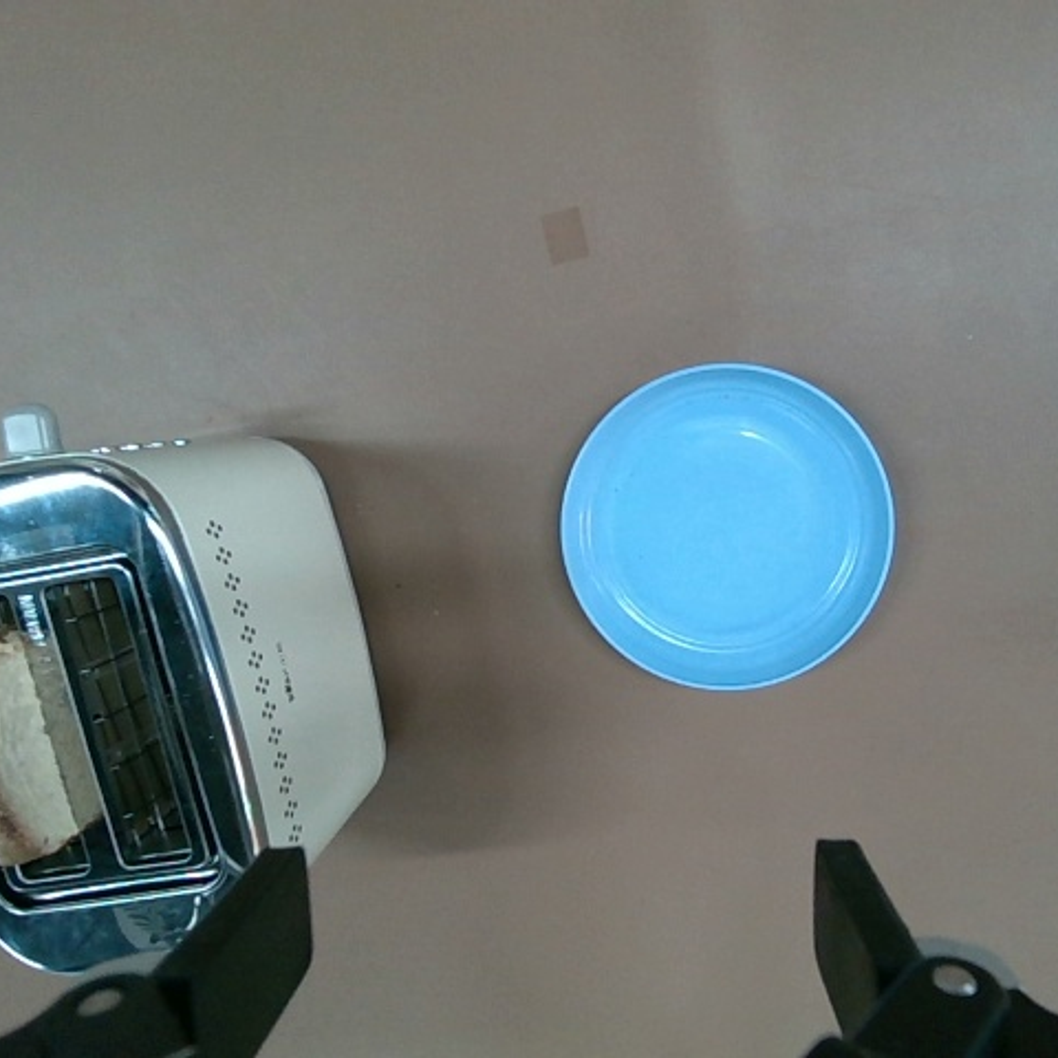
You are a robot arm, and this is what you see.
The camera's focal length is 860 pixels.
Q1. Depth of the toaster from the viewer?
A1. I'd say 14.8 inches.

Q2. Quick check: the blue plate wider than 5 inches?
A2. Yep.

Q3. need distance the toaster @ (177, 571) to the blue plate @ (730, 505)
A3. About 12.0 inches.

Q4. Estimate depth: the blue plate.
A4. I'd say 20.6 inches.

